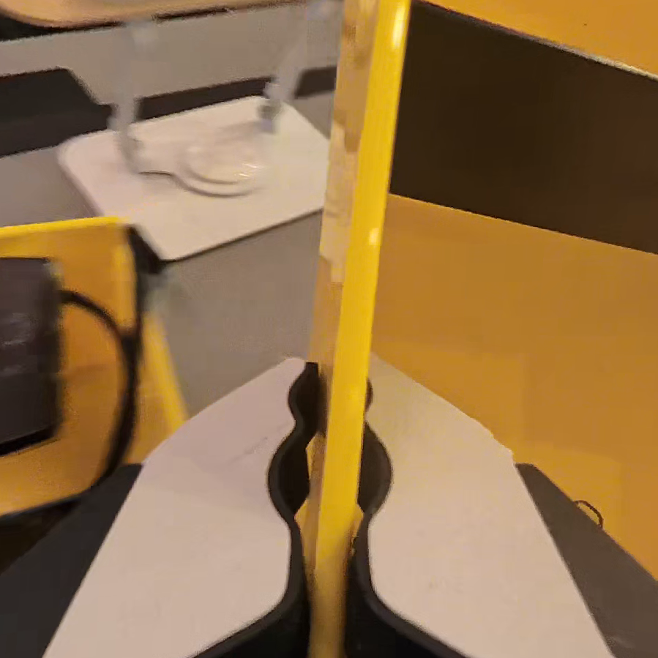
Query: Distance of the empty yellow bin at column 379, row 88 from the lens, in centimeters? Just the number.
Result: 10.2
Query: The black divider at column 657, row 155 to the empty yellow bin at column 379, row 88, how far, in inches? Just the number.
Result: 4.4
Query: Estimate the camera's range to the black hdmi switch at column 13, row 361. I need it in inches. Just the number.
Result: 11.1
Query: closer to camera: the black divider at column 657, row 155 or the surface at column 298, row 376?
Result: surface at column 298, row 376
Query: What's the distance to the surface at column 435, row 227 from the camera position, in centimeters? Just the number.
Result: 20.1
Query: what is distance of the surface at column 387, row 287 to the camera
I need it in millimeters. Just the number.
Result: 192
